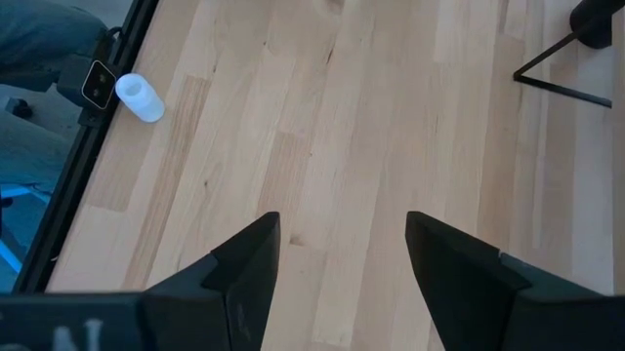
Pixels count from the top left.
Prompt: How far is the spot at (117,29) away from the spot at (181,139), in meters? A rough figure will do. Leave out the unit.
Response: 0.16

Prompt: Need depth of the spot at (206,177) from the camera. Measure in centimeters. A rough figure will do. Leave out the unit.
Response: 37

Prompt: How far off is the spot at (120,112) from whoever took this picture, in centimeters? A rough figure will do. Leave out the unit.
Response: 38

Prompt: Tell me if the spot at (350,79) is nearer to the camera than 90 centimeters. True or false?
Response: True

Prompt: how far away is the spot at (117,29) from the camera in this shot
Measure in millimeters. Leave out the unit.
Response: 385

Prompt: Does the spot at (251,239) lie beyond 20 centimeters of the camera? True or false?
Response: False

